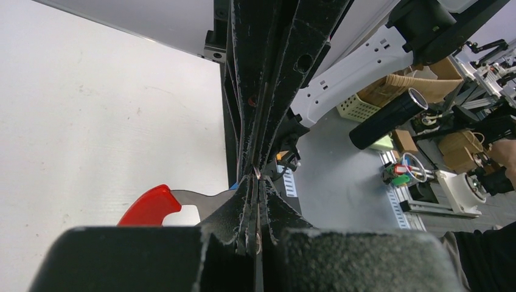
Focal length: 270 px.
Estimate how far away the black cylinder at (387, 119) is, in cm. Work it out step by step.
True size ≈ 6.6 cm
Edges: (380, 108), (394, 129)
Size in the image = √((394 − 380)² + (129 − 108)²) = 25 px
Distance from the camera = focal length × true size / size in the image = 270 × 6.6 / 25 = 71.3 cm
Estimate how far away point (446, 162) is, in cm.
339.0
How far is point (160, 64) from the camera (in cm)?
56.1
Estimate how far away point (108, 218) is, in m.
0.363
